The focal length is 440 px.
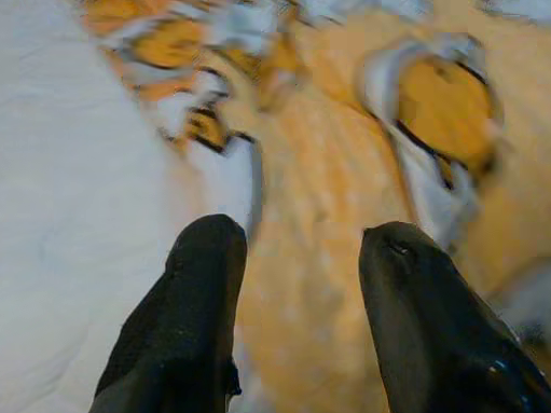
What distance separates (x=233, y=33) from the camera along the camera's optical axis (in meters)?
0.559

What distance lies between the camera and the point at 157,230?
1.189 feet

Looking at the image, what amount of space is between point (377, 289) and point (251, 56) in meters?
0.446

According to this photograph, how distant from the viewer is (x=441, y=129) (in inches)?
14.34

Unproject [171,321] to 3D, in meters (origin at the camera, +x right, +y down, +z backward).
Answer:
(-0.015, 0.017, -0.064)

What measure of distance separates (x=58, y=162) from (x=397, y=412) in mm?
446

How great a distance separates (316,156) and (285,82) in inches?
4.74

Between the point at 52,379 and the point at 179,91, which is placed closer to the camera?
the point at 52,379

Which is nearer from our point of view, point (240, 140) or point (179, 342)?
point (179, 342)

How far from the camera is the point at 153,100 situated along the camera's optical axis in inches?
19.32

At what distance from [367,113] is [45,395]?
1.071 ft

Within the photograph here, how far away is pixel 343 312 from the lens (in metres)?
0.300

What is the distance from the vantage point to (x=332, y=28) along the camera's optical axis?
488 millimetres

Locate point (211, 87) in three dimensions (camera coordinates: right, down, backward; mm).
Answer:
(-57, -106, -396)

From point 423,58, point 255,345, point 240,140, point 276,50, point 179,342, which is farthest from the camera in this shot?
point 276,50

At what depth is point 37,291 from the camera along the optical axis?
336 mm

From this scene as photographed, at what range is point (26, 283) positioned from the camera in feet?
1.124

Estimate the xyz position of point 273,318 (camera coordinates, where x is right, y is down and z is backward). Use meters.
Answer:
(-0.001, 0.075, -0.294)

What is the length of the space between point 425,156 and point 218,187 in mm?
164

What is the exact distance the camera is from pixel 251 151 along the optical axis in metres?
0.351

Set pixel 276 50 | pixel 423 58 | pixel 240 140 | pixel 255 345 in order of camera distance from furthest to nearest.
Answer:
pixel 276 50, pixel 423 58, pixel 240 140, pixel 255 345

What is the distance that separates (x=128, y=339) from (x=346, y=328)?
24.9 centimetres

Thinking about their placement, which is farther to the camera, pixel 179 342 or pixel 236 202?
pixel 236 202
